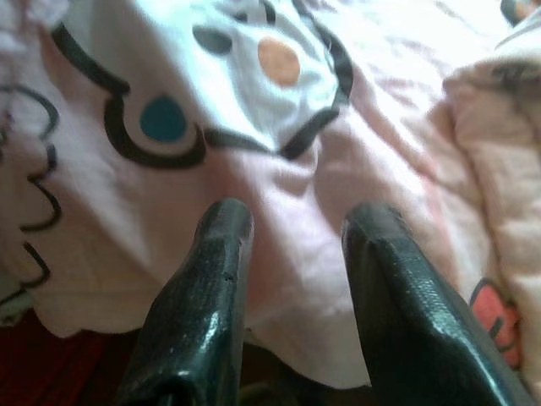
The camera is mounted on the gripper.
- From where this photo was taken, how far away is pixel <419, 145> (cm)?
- 19.7 cm
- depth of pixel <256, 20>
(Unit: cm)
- 20.6 cm
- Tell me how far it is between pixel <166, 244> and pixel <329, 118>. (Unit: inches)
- 4.4 in
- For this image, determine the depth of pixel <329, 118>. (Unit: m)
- 0.190 m
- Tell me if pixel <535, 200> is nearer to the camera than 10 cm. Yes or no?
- no
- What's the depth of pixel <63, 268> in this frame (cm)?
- 19.5 cm
